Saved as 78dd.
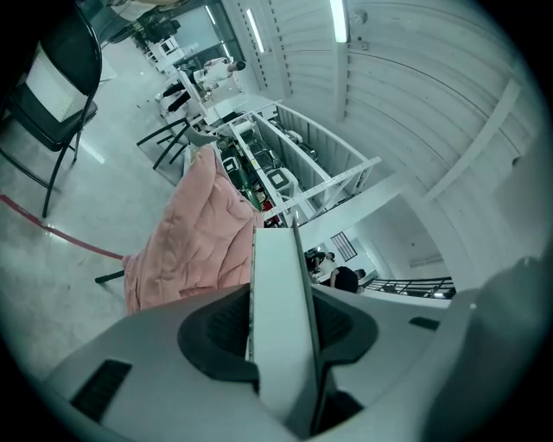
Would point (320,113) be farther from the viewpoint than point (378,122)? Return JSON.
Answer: {"result": true}
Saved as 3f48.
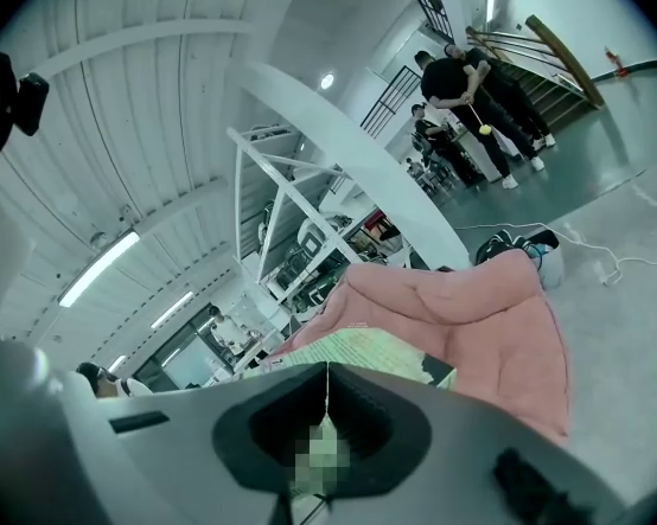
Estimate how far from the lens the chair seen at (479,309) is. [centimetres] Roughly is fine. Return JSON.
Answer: {"result_cm": 50}
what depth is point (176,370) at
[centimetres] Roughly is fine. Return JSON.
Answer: {"result_cm": 341}
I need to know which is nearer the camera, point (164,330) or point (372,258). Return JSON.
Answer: {"result": "point (372,258)"}
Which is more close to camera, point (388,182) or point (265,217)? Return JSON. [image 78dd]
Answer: {"result": "point (265,217)"}
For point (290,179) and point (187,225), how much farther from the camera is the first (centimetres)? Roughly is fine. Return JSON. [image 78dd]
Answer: {"result_cm": 87}
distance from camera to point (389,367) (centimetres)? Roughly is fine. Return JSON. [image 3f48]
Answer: {"result_cm": 18}
